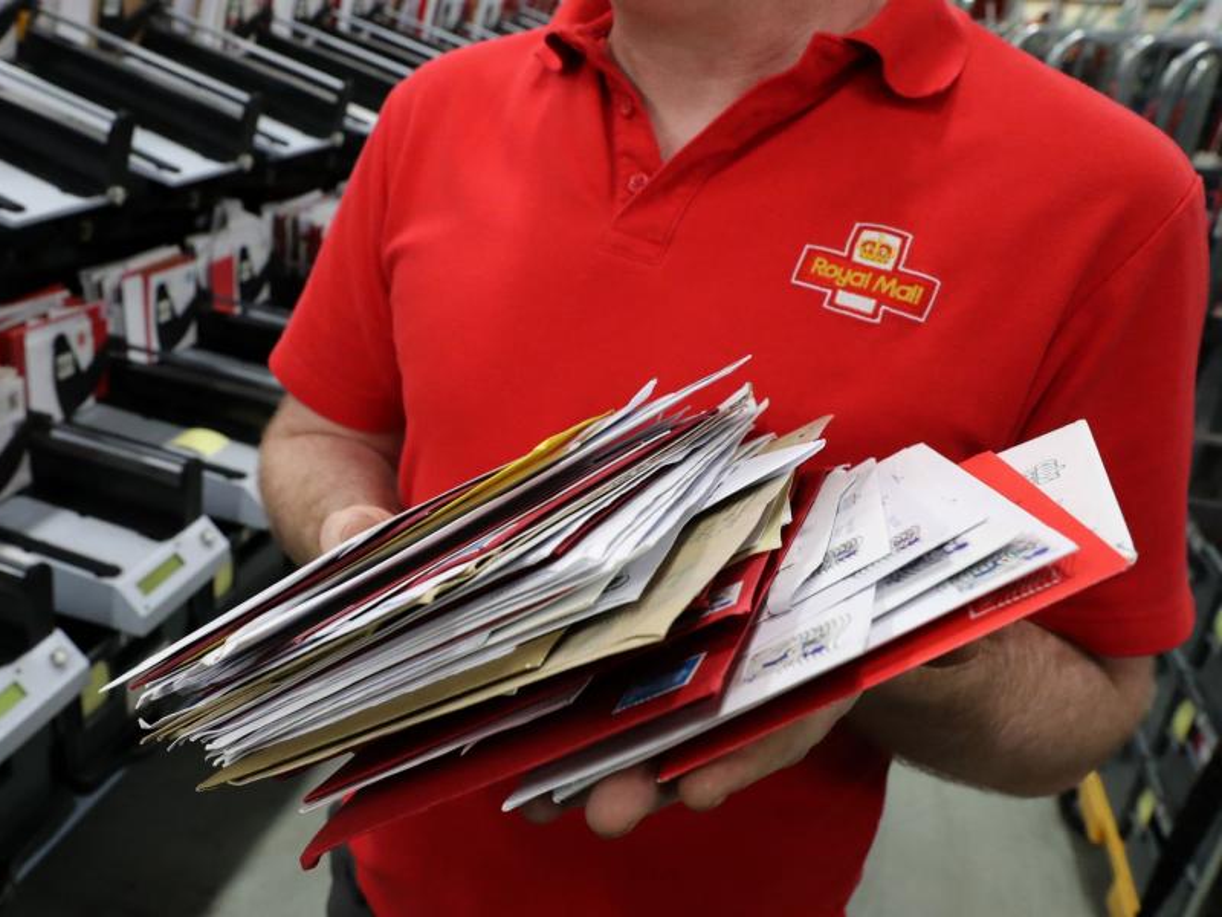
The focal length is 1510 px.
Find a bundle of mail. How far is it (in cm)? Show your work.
Pixel: (623, 607)
Endpoints: (150, 722), (1112, 500)
Size in pixels = √((1112 − 150)² + (722 − 500)²) = 987 px
True size ≈ 40.0 cm
Distance from the camera = focal length × true size / size in pixels = 1510 × 40.0 / 987 = 61.2 cm
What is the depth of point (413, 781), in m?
0.652
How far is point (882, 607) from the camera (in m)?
0.574
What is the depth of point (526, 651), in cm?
58.6
